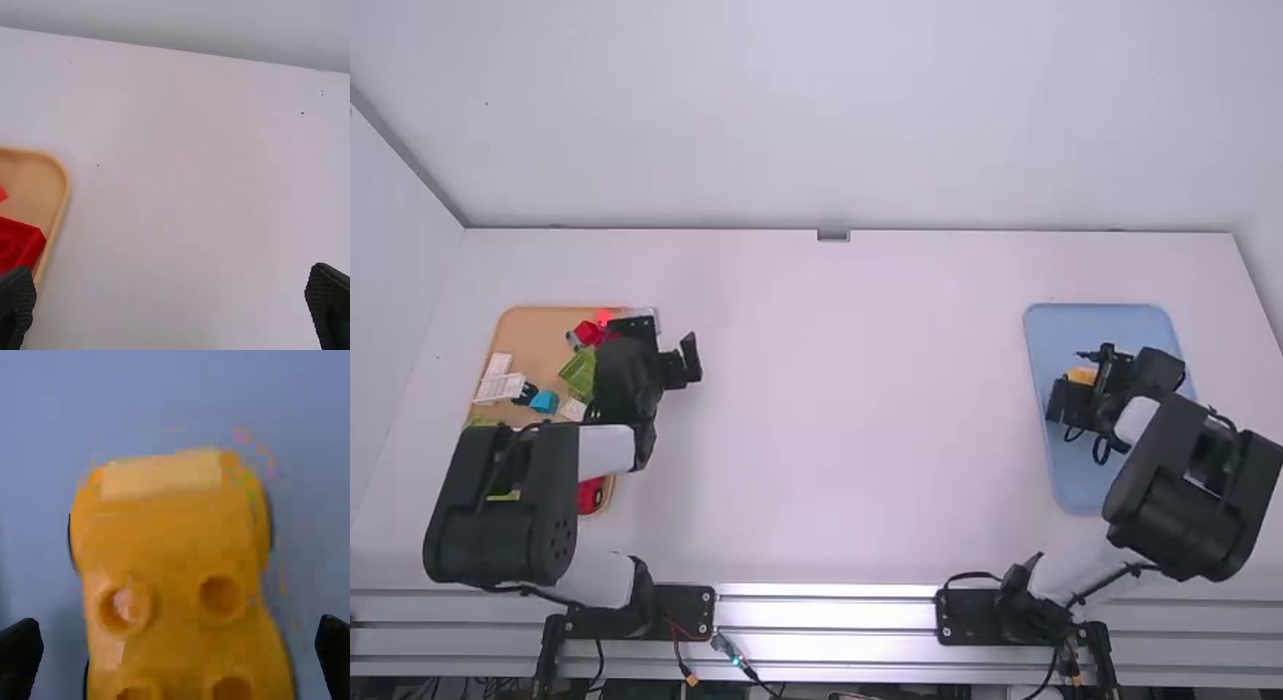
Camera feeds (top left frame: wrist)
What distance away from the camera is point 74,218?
20.5 centimetres

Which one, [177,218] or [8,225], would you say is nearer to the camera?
[8,225]

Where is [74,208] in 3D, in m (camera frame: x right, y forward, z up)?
(-0.075, 0.210, -0.025)

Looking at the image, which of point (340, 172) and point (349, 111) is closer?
point (340, 172)

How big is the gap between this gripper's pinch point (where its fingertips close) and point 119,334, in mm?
97

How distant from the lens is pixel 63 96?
0.279 meters

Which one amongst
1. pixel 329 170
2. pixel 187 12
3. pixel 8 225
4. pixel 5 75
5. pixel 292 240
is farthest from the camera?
pixel 187 12

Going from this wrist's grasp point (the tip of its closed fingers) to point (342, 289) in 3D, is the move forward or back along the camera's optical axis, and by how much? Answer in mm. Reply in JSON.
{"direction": "back", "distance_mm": 18}

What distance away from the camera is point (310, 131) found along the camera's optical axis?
28.6 cm

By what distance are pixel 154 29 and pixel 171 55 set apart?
0.171 ft

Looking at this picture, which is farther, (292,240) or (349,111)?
(349,111)

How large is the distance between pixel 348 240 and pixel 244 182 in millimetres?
89

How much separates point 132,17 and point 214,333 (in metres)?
0.350

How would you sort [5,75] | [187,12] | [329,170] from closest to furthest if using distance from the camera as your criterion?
[329,170] → [5,75] → [187,12]

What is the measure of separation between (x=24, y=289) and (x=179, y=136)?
19.6 cm

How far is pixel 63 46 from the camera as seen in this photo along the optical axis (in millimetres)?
328

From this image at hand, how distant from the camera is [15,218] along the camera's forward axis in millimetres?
195

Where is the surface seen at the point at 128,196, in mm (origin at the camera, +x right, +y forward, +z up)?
(-36, 220, -17)

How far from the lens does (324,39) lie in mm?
354

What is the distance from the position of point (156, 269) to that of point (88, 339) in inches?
2.23

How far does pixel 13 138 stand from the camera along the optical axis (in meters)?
0.241

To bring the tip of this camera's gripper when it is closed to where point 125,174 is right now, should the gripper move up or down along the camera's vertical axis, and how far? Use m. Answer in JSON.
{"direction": "up", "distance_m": 0.036}

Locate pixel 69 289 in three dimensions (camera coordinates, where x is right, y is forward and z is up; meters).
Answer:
(-0.066, 0.176, -0.072)

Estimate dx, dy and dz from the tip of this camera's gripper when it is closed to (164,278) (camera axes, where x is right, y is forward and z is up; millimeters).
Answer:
(-5, 92, -33)

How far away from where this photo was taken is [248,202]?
0.228 m

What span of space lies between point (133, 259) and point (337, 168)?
201 mm

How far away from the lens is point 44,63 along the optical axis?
1.006 feet
